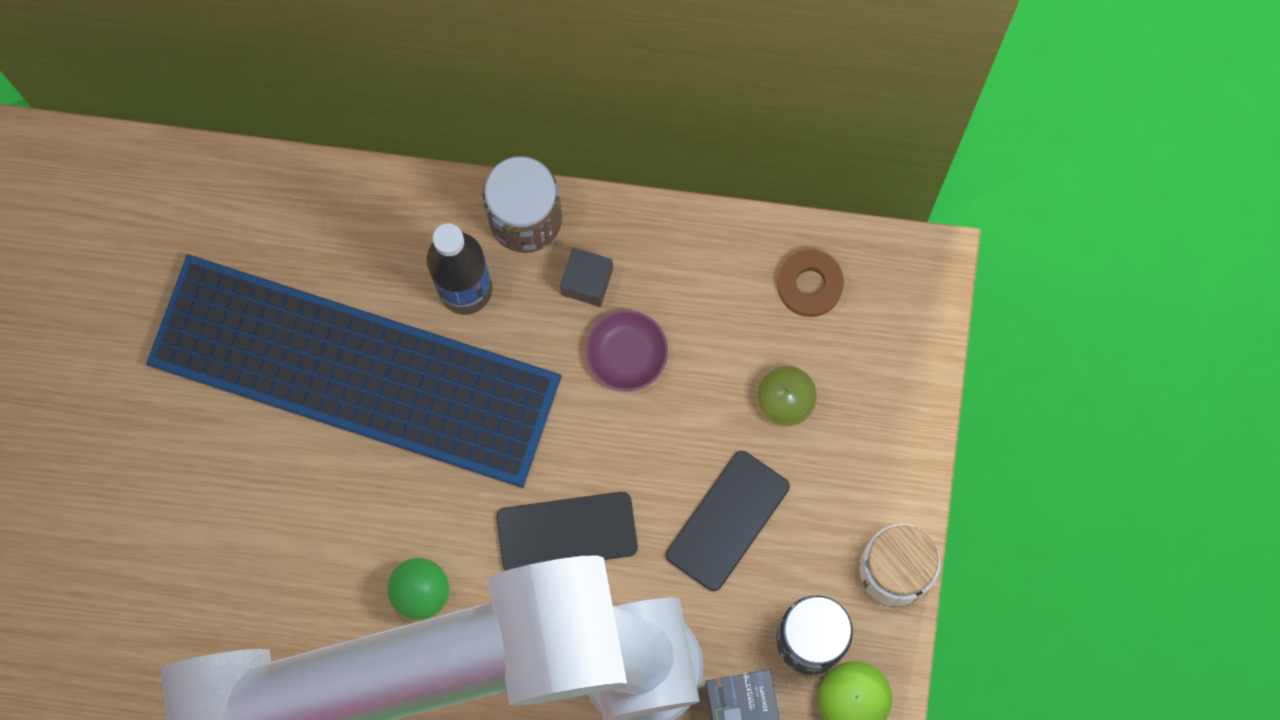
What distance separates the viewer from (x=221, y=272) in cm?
278.4

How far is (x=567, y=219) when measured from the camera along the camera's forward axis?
280.7 cm

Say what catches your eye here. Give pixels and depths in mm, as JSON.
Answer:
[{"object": "ball", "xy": [418, 589], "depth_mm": 2663}, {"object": "bowl", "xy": [626, 350], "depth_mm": 2774}]

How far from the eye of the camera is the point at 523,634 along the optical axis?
2.07m

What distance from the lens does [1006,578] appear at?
3676 millimetres

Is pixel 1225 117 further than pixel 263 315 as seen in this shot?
Yes

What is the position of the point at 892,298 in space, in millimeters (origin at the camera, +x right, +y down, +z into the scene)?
(277, -67, 2786)

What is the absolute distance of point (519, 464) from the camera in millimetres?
2737

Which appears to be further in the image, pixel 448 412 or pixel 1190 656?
pixel 1190 656

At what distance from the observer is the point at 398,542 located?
273.9 cm

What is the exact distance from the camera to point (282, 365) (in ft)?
9.06

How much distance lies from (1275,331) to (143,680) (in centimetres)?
183.2

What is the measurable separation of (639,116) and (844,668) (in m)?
1.04

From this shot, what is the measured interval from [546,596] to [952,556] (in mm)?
1699

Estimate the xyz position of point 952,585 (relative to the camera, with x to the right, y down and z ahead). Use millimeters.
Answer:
(452, 326, 3674)

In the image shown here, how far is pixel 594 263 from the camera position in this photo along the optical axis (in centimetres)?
275.0

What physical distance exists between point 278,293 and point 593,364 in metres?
0.35

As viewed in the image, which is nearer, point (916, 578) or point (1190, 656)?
point (916, 578)
